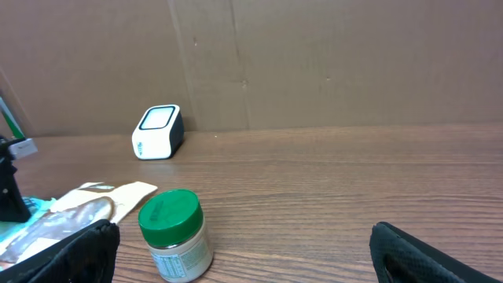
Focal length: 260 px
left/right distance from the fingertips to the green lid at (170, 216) That's 8.2 centimeters left.
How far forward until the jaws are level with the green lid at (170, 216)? The green lid at (170, 216): 13.4 centimeters.
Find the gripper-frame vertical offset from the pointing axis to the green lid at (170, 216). Go 10.9 centimeters down.
